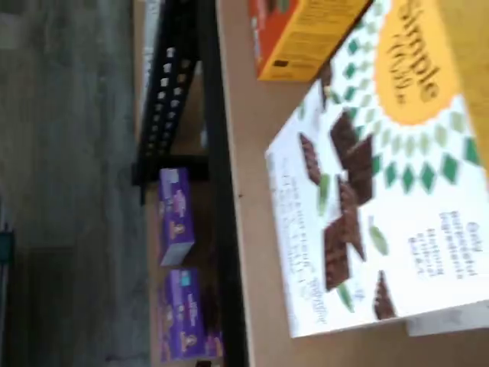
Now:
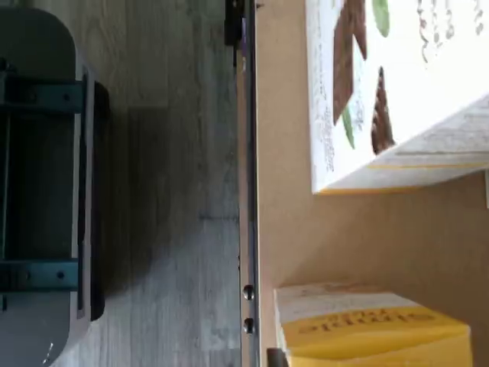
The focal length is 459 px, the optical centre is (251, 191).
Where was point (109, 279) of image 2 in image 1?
out of view
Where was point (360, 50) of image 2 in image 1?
[358, 254]
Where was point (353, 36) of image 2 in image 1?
[348, 243]
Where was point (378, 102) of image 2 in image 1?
[380, 289]
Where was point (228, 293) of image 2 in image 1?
out of view
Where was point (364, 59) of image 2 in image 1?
[364, 261]
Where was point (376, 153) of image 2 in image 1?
[379, 319]
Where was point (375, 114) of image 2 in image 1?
[377, 295]
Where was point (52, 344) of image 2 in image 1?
out of view
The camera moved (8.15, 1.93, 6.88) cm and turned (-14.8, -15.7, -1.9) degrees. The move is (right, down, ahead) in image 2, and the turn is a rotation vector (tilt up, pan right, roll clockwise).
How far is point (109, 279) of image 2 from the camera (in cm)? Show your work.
Same point in image 1: out of view, so can't triangulate
Depth ≈ 93.9 cm
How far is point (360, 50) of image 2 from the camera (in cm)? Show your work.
Same point in image 1: (358, 254)
Lens distortion: small
Corrected for the turn = (358, 254) rotated by (14.8, 15.7, 1.9) degrees = (503, 141)
Disparity in x = 503 − 360 = 143 px
Pixels from centre = 503 − 251 = 252 px
Depth = (focal length × move right − pixels from centre × move ahead) / disparity = (459 × 8.15 − 252 × 6.88) / 143 = (3740.85 − 1733.76) / 143 = 2007.09 / 143 = 14.0 cm
